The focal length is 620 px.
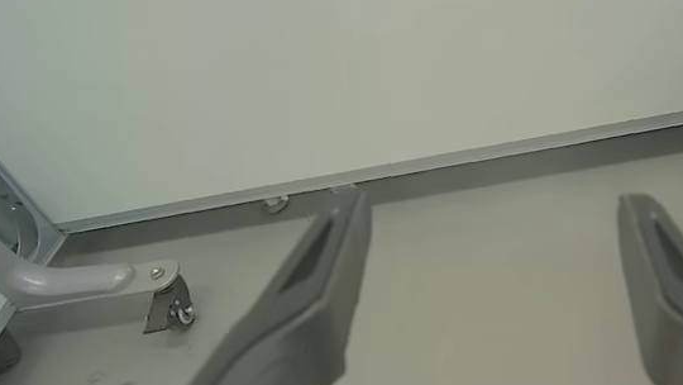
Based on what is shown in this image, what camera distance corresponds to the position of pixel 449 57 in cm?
67.2

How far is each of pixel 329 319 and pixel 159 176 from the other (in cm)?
80.1

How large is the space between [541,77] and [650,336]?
634 mm

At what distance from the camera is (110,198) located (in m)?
0.894

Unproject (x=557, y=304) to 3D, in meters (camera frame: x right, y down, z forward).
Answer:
(0.226, 0.120, 0.632)

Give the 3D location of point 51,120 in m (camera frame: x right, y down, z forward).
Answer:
(-0.342, -0.087, 0.820)

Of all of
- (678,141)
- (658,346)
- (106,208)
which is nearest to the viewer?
(658,346)

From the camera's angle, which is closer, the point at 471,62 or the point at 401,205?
the point at 471,62

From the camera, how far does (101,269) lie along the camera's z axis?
32.01 inches

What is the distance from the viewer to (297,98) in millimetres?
740

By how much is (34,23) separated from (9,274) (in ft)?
0.959

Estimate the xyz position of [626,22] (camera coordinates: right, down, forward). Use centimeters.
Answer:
(30.0, -18.1, 60.7)

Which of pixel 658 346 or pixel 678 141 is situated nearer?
pixel 658 346

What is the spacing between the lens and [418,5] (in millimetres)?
637

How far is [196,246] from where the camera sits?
3.066 feet

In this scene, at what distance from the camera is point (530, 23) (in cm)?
62.8

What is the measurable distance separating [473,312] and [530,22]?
0.319m

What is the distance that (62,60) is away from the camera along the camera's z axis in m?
0.756

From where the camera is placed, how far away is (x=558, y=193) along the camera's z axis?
0.748 m

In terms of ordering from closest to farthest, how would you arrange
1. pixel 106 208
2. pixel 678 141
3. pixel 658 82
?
pixel 658 82 < pixel 678 141 < pixel 106 208

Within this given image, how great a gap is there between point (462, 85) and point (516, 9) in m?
0.110

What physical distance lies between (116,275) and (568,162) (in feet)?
1.875
